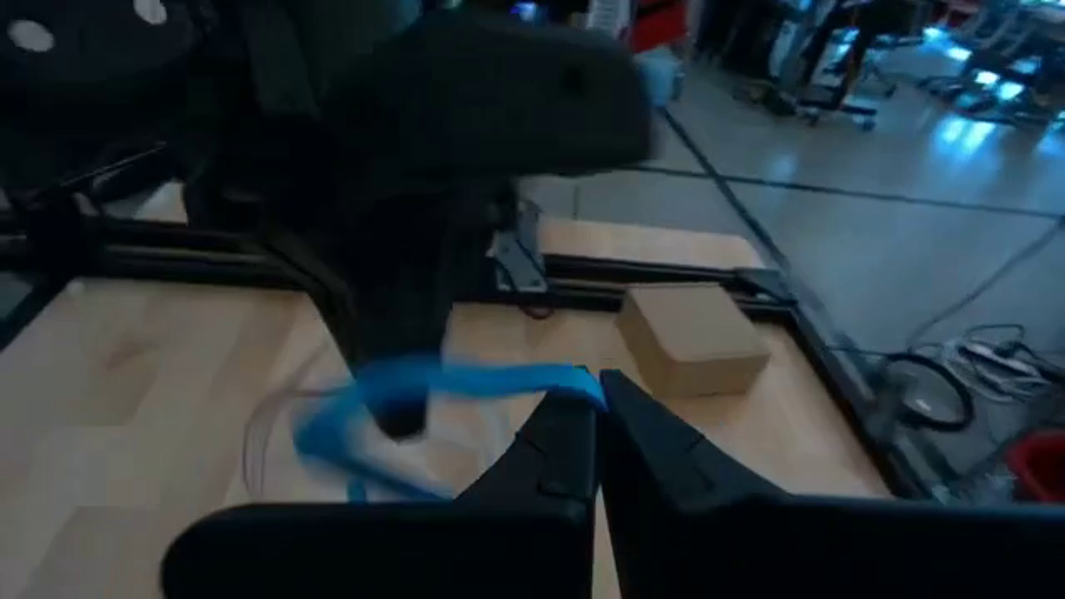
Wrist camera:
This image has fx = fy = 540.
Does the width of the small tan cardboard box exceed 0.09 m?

yes

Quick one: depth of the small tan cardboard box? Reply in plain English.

Roughly 0.481 m.

